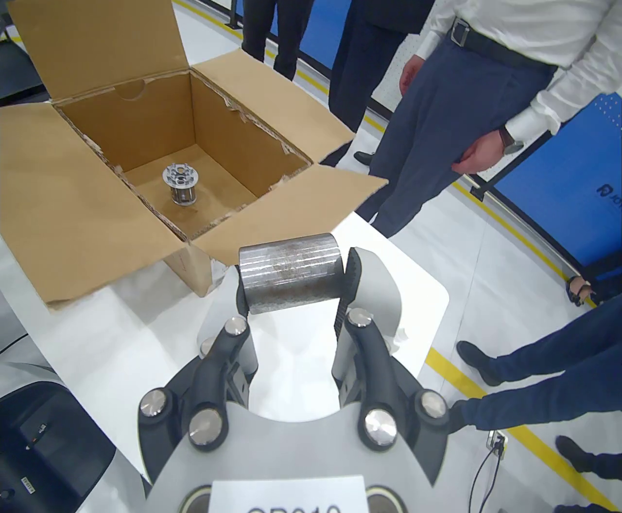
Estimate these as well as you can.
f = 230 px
* **deeper object, the white bench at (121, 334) vs the dull grey metal cylinder:** The white bench.
* **the dull grey metal cylinder length:** 50 mm.
* **the dull grey metal cylinder est. width:** 34 mm.
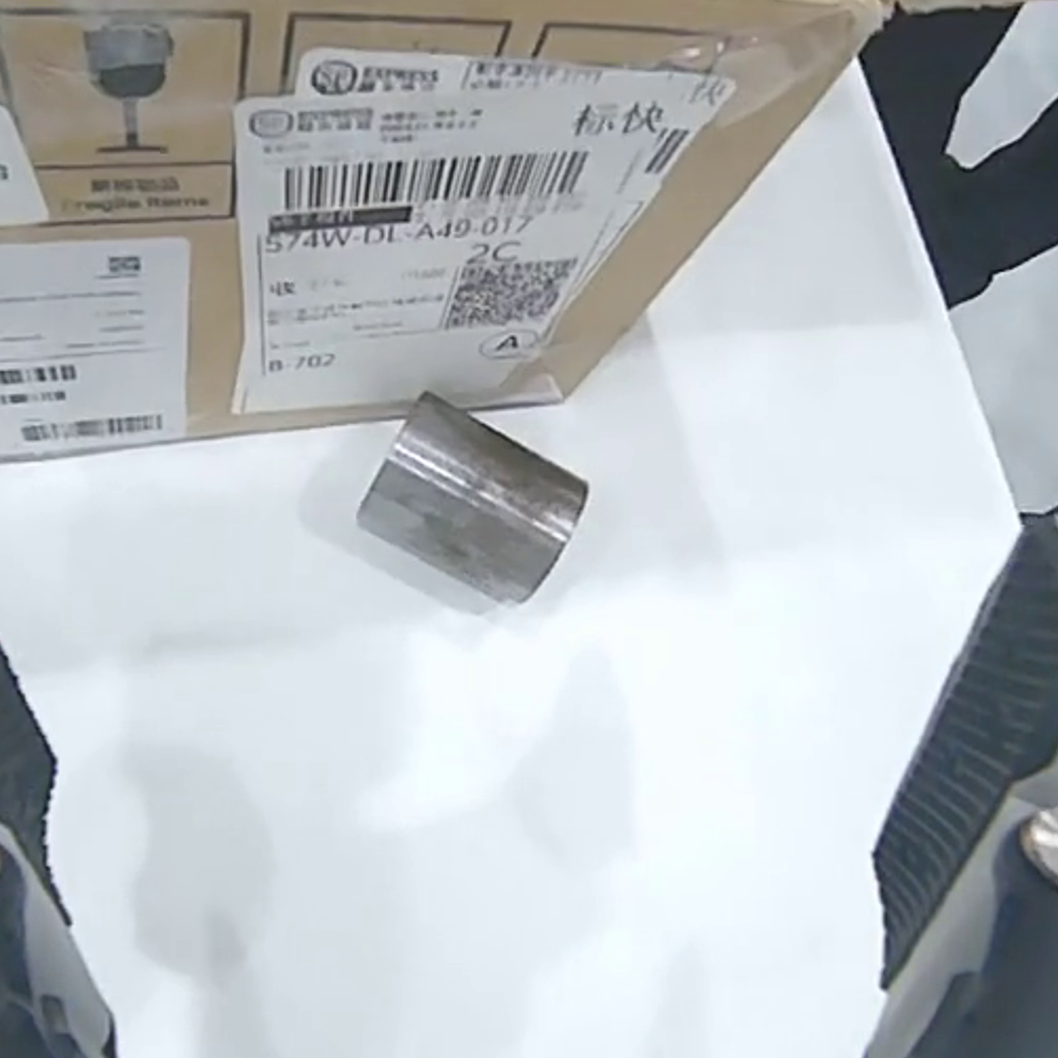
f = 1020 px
* **the short steel cylinder est. width:** 48 mm.
